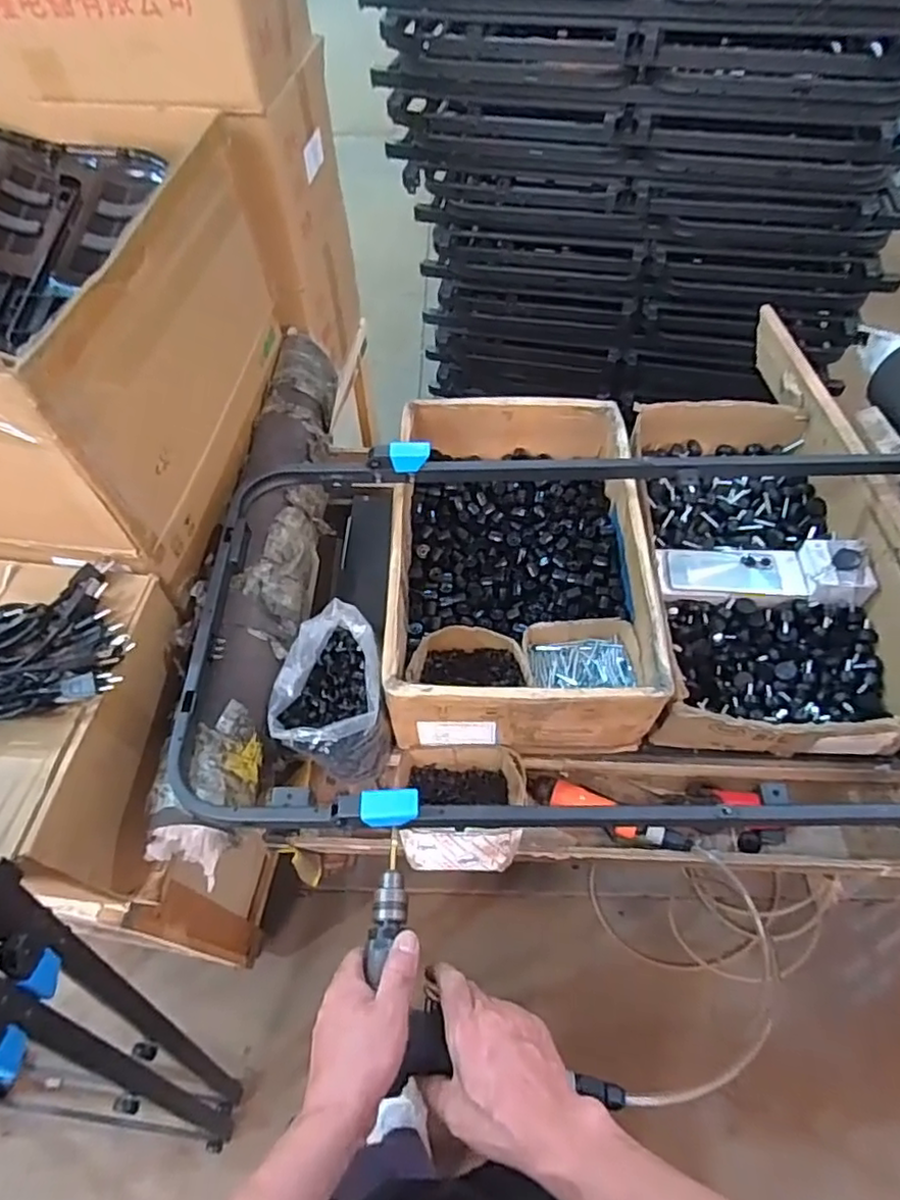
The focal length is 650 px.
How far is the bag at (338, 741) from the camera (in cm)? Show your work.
Endpoints: (335, 598), (335, 781)
True size ≈ 24.4 cm
Apparent size = 781 - 598 = 183 px
Distance = focal length × true size / apparent size = 650 × 24.4 / 183 = 86.7 cm
